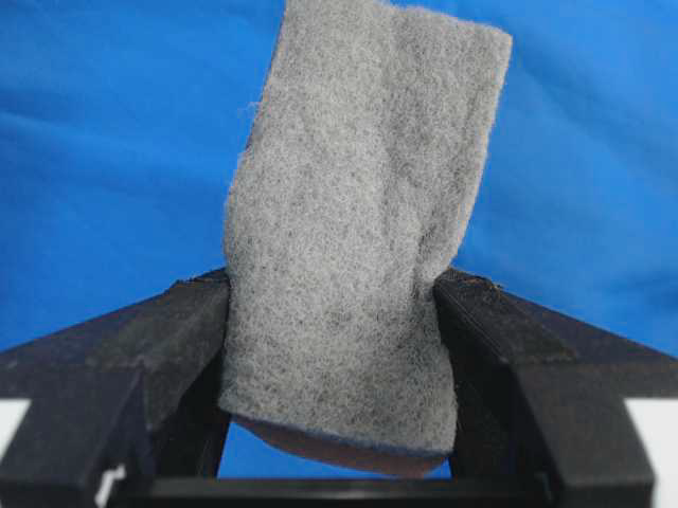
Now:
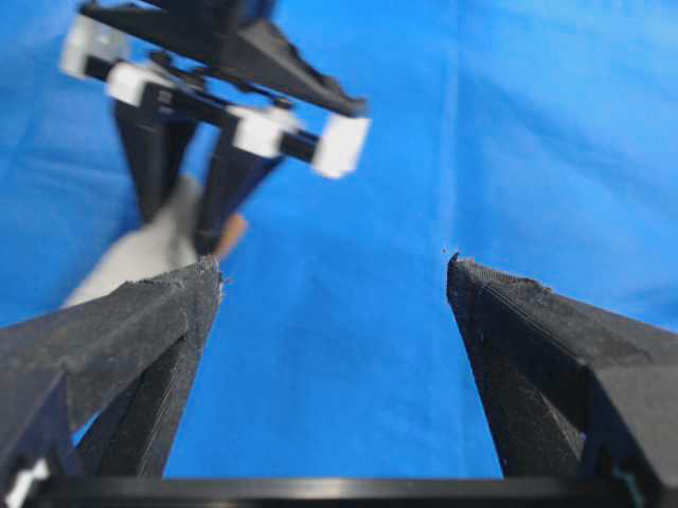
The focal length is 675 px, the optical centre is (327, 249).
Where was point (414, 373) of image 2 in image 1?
hidden
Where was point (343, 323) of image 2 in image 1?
hidden
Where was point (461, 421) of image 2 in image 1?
hidden
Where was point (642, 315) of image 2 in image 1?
[637, 306]
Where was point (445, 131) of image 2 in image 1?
hidden
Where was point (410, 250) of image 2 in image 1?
hidden
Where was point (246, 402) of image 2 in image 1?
hidden
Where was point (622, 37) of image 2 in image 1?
out of view
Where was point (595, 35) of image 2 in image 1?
out of view
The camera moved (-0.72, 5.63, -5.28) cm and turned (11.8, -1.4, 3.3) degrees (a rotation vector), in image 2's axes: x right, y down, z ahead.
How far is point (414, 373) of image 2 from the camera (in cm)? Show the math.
In image 1: hidden, so can't triangulate
Depth by eye ≈ 36.8 cm
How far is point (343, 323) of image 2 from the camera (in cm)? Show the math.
In image 1: hidden, so can't triangulate
Depth by eye ≈ 37.7 cm
